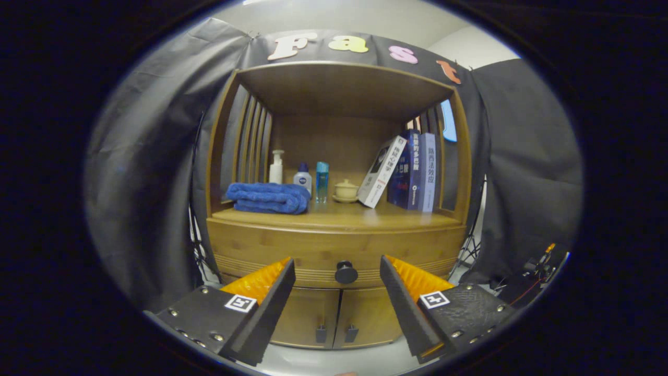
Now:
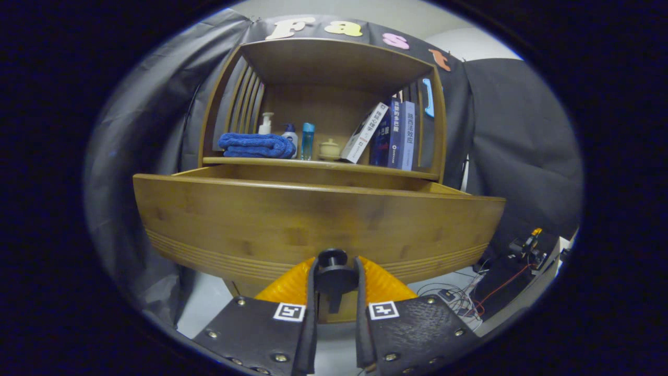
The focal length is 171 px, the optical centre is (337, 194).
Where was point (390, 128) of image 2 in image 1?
[409, 166]
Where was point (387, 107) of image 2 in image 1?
[405, 141]
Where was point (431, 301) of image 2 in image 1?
on the gripper
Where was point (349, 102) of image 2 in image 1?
[364, 132]
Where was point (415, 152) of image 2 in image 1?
[436, 192]
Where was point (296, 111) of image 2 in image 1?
[308, 144]
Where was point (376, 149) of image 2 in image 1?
[394, 187]
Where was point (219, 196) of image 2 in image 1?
hidden
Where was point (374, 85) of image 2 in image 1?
[389, 112]
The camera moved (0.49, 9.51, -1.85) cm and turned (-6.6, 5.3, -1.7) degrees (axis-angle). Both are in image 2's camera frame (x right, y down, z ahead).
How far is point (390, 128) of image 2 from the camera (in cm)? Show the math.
Match in image 1: (409, 166)
Lens distortion: too large to triangulate
Estimated depth ≈ 47.5 cm
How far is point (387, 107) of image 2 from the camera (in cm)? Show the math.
Match in image 1: (405, 141)
Lens distortion: too large to triangulate
Estimated depth ≈ 47.2 cm
